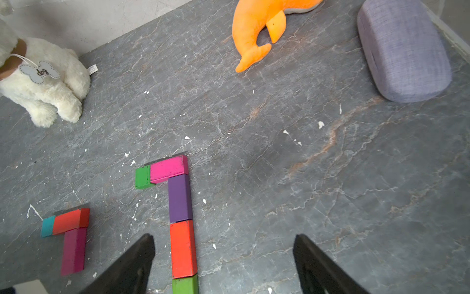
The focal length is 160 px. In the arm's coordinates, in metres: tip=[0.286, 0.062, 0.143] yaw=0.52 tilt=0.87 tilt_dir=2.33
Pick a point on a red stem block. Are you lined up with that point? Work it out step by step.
Red stem block: at (183, 248)
Spot straight below the gripper: (254, 227)
Gap right in the picture ~ -0.093 m
Gap up in the picture ~ -0.025 m
Picture right, in the arm's axes = (cos(yaw), sin(yaw)) = (cos(0.52), sin(0.52)) = (0.868, 0.497)
Picture up, in the arm's axes = (-sin(yaw), cos(yaw)) = (-0.497, 0.868)
Move = gap right * picture right + gap up * picture up = -0.093 * (0.868, 0.497) + (-0.025) * (-0.497, 0.868) = (-0.068, -0.068) m
Goal = tip + move = (0.286, 0.062) + (-0.068, -0.068) = (0.218, -0.006) m
Length of the move = sqrt((-0.068)**2 + (-0.068)**2) = 0.096 m
Lined up (within 0.02 m)? 0.096 >= 0.02, so no
